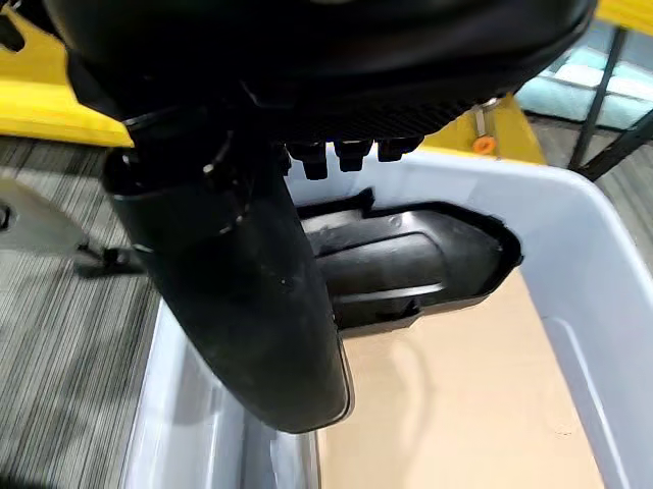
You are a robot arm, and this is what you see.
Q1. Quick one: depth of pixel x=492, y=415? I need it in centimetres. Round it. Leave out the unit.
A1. 28

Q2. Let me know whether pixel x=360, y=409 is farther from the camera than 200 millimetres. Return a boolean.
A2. True

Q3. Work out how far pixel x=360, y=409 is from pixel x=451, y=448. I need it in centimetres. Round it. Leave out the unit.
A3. 8

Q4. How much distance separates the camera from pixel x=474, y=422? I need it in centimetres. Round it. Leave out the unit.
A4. 27

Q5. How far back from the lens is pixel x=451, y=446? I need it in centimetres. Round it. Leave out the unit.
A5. 26

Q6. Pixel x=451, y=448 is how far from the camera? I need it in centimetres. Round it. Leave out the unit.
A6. 26

